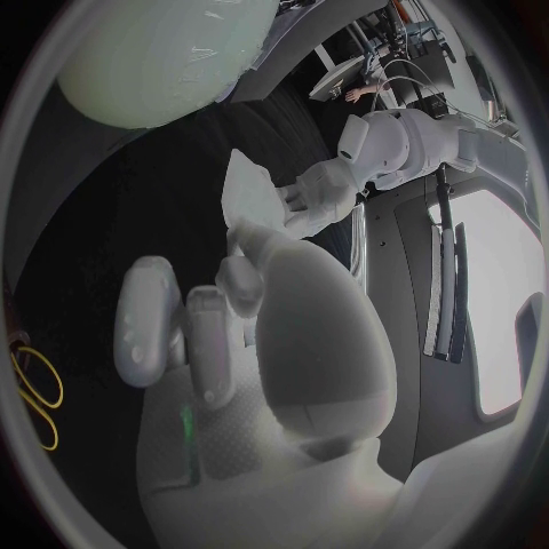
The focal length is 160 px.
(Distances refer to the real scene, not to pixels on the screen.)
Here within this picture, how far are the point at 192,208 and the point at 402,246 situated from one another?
2125mm

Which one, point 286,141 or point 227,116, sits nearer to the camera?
point 227,116

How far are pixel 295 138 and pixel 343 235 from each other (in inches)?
46.78

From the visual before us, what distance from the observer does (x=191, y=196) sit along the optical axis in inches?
21.93

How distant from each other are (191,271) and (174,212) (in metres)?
0.20

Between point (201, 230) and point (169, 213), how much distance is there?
0.14 meters

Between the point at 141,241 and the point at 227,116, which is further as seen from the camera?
the point at 227,116

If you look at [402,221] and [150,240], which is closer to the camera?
[150,240]

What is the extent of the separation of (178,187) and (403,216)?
253.3 cm

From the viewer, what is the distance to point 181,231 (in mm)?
518

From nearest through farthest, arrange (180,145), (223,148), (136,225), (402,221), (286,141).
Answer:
(136,225)
(180,145)
(223,148)
(286,141)
(402,221)

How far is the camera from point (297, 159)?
1.29m

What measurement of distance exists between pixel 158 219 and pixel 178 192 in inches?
4.92

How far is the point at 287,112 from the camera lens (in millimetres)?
1325

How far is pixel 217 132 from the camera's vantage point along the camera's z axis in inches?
26.69

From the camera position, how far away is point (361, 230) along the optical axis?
2.17 meters

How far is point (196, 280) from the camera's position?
542 mm

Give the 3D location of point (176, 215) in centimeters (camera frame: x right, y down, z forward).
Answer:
(-35.4, -17.8, 50.7)

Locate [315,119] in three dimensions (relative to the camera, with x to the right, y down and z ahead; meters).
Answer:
(0.706, -1.942, 1.899)

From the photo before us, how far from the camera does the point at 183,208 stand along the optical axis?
20.85 inches

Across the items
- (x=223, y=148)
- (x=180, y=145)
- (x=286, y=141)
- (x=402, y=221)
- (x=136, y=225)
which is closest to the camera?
(x=136, y=225)

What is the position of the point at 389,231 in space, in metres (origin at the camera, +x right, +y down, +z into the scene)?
(1.643, -0.468, 1.722)

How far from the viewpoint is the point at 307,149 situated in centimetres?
148.5
